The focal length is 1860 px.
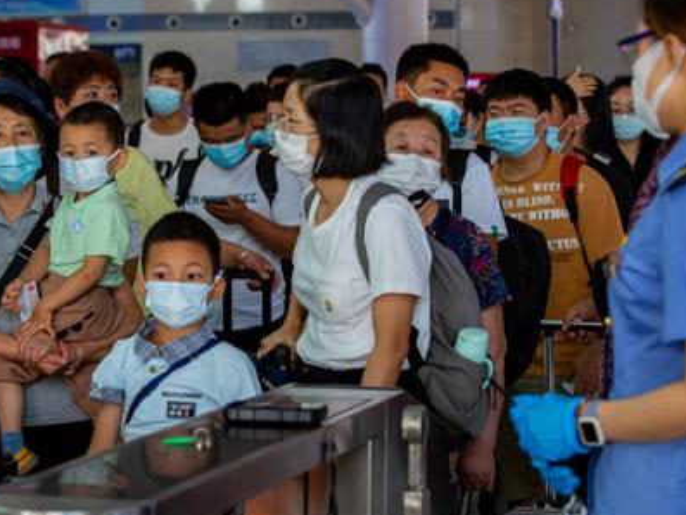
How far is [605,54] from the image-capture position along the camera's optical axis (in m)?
25.3

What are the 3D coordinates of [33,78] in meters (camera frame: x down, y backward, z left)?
(-0.64, -6.57, 1.10)

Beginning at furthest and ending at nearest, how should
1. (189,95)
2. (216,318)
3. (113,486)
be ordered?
1. (189,95)
2. (216,318)
3. (113,486)

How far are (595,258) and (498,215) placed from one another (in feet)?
2.46

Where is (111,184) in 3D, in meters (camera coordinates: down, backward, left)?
(-0.22, -5.64, 0.71)

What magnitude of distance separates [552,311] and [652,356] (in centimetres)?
351

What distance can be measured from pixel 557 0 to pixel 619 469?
60.2ft

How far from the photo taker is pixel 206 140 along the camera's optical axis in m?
7.49

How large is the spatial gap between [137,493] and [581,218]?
3.90 metres

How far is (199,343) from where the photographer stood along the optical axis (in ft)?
15.3

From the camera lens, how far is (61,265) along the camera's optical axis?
538 centimetres

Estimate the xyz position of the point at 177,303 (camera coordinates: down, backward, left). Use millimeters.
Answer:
(116, -4669, 418)

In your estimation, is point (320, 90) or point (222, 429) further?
point (320, 90)

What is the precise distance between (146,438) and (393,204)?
48.9 inches

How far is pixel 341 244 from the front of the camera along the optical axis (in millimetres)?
4474

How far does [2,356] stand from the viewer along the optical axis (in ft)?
17.1

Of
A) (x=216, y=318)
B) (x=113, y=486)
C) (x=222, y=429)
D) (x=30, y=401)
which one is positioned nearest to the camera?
(x=113, y=486)

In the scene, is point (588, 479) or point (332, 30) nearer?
point (588, 479)

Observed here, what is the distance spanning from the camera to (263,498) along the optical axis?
3.96 m

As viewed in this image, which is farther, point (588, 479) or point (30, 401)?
point (30, 401)

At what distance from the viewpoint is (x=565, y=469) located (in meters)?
3.24

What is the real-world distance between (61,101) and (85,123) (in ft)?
5.33

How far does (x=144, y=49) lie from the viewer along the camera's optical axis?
23.7m
